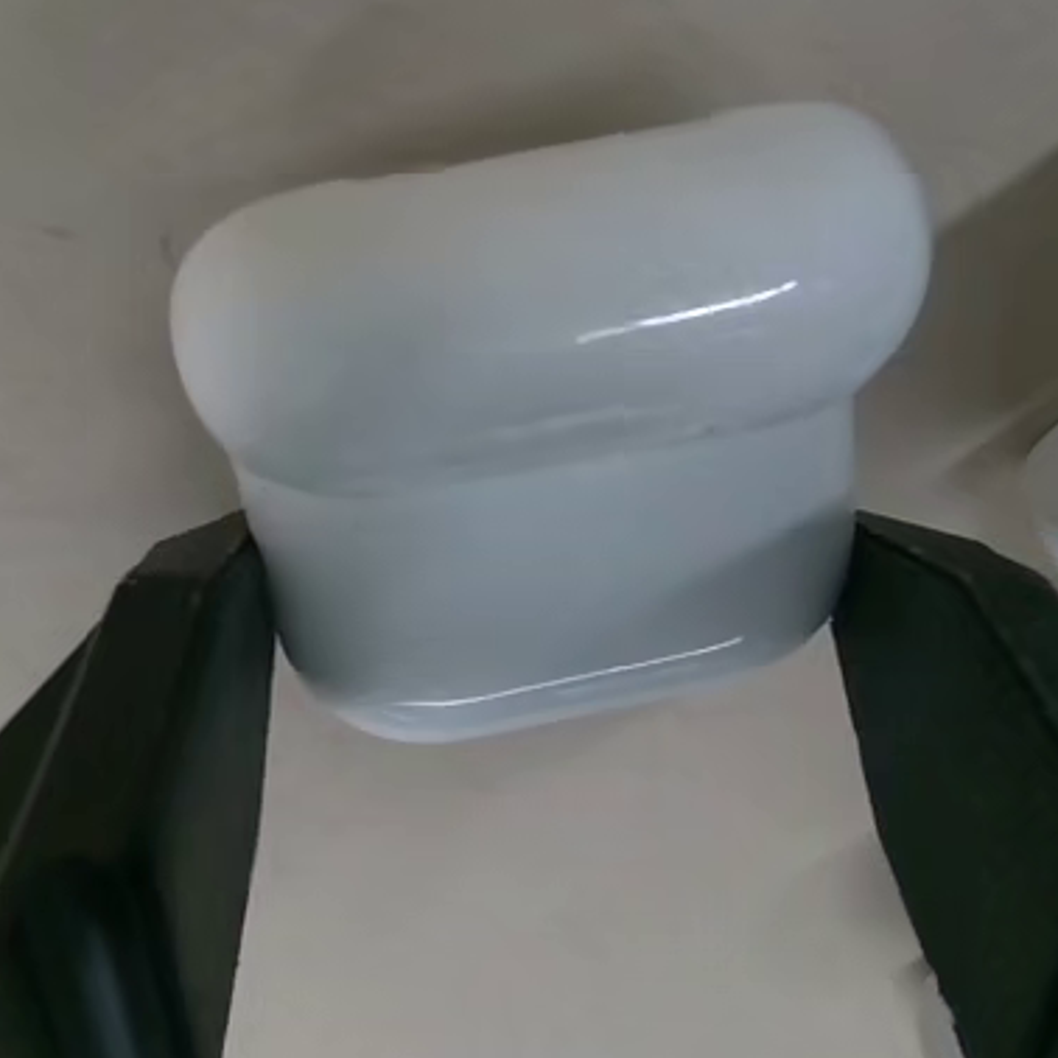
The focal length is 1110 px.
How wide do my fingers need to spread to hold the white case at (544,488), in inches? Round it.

2

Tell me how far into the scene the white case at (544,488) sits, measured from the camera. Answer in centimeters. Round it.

8

